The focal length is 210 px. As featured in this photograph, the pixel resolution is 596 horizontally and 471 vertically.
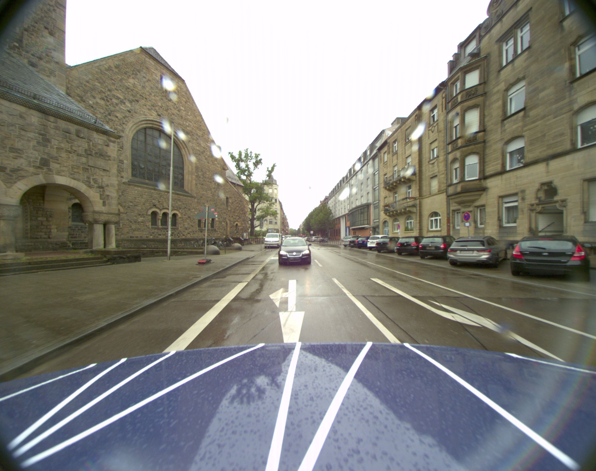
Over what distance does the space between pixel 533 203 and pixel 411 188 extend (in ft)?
58.1

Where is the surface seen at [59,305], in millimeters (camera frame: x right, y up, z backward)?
(-5395, -1518, -4711)

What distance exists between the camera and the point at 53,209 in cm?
1269

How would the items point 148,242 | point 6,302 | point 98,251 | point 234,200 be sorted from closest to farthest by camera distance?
point 6,302, point 98,251, point 148,242, point 234,200

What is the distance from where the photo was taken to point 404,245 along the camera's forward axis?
15775 millimetres

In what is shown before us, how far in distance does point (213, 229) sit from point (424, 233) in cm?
2504

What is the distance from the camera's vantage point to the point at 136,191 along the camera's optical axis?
60.3 ft

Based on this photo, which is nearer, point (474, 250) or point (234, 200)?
point (474, 250)

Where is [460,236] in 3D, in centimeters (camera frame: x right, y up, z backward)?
(1386, 13, -1793)

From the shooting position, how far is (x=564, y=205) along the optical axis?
11.2 m

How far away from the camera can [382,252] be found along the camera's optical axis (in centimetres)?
1914

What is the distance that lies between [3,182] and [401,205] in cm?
3097

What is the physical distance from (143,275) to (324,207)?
6661 cm

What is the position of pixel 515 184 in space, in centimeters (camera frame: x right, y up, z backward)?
(1393, 343, -1347)

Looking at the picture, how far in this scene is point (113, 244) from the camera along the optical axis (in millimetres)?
11036

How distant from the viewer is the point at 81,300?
5.15 meters

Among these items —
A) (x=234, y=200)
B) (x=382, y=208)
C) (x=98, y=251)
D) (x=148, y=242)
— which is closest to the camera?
(x=98, y=251)

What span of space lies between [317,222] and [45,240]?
206 feet

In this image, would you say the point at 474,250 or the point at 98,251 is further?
the point at 98,251

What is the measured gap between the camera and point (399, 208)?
2547 centimetres

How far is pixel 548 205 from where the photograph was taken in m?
11.9

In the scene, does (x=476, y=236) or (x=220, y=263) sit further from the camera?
(x=476, y=236)

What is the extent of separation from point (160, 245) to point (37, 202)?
28.8ft
